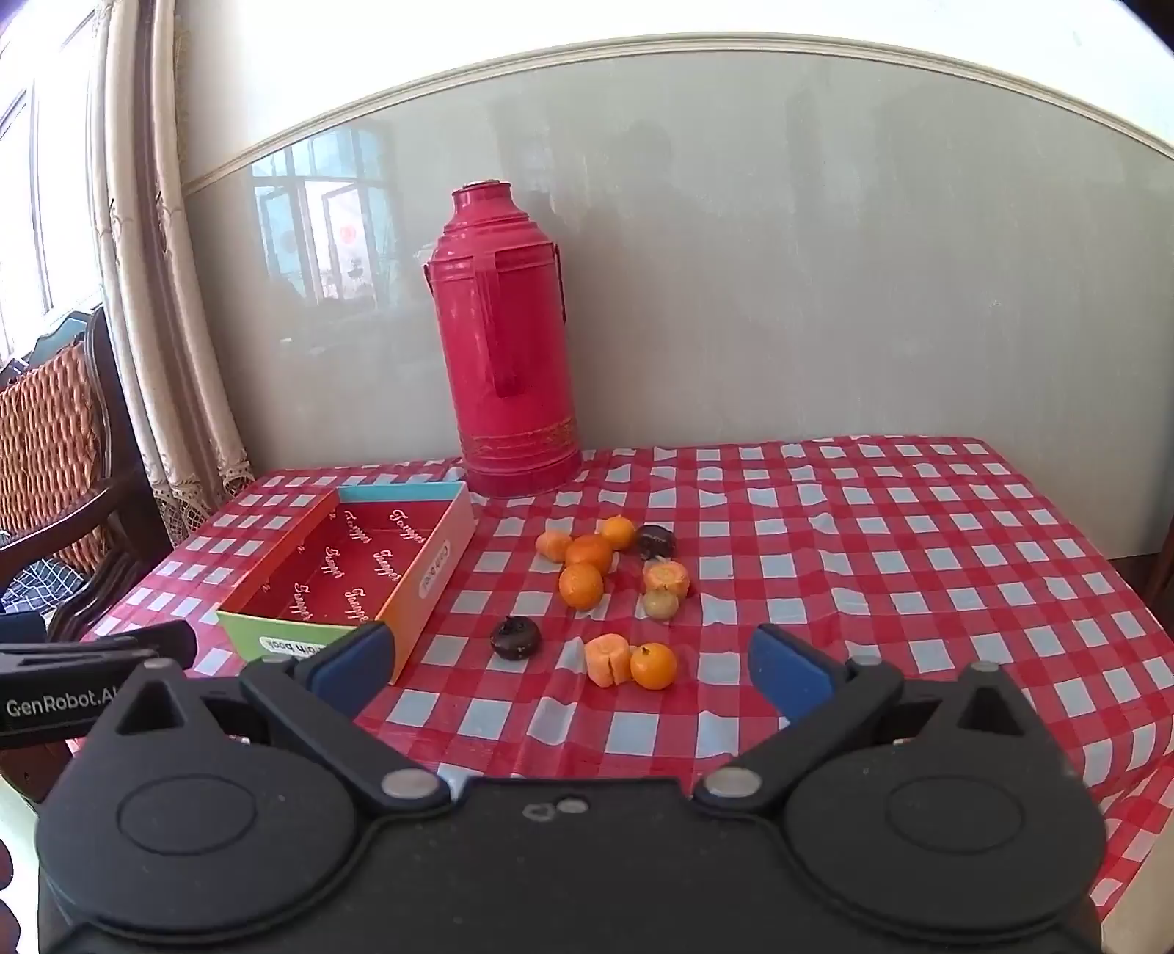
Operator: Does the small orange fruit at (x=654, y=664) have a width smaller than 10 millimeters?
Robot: No.
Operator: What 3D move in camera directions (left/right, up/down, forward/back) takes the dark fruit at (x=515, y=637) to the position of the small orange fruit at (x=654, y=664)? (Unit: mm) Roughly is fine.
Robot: right: 96 / down: 5 / back: 52
